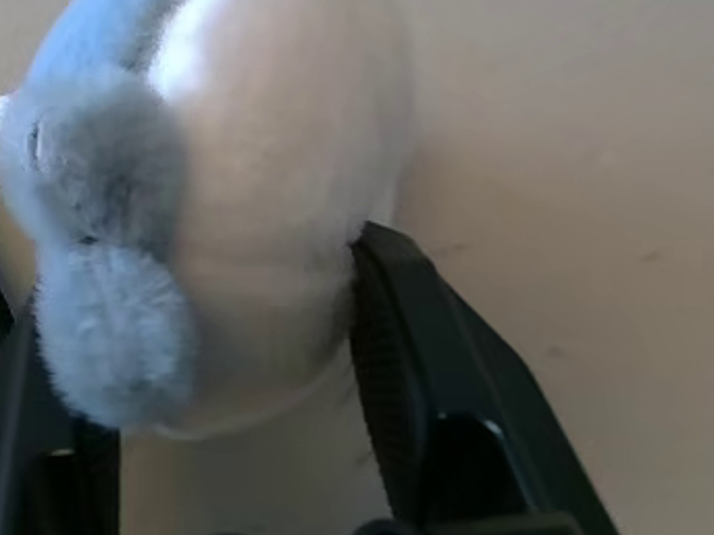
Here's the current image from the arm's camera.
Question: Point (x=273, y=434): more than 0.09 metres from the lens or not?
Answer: Yes.

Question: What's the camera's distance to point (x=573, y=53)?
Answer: About 0.225 metres.

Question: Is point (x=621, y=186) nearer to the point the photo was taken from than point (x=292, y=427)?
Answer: No.

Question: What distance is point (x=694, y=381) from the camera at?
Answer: About 0.210 metres.

